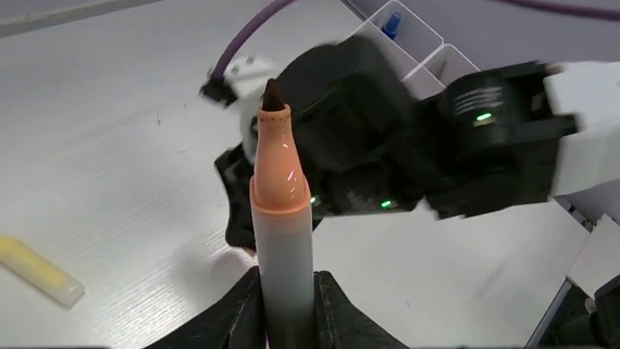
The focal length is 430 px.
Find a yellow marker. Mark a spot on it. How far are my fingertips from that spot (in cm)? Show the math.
Where the fingertips would meet: at (290, 277), depth ≈ 14.9 cm
Yellow marker: at (27, 263), depth ≈ 37.7 cm
Forward = object depth - fingertip depth = 37.7 - 14.9 = 22.8 cm
Right of the fingertips ≈ -24.4 cm
Down from the fingertips ≈ 1.3 cm
Distance = √(forward² + right² + down²) = √(22.8² + (-24.4)² + 1.3²) = 33.4 cm
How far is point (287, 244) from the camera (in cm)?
10.2
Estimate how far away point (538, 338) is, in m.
0.540
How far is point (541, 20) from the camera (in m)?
0.640
